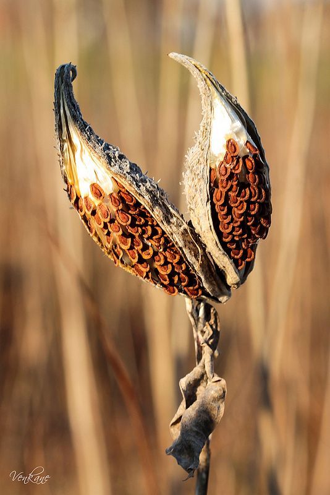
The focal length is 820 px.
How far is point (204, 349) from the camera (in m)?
0.291
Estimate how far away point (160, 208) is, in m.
0.276
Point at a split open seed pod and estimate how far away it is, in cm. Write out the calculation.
Position in the image: (128, 208)
Edges: (56, 73), (219, 301)
Size in the image = √((219 - 56)² + (301 - 73)²) = 280 px
Actual size ≈ 9.5 cm
Distance from the camera = focal length · actual size / size in the image = 820 · 9.5 / 280 = 27.8 cm
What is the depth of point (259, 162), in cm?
28.2
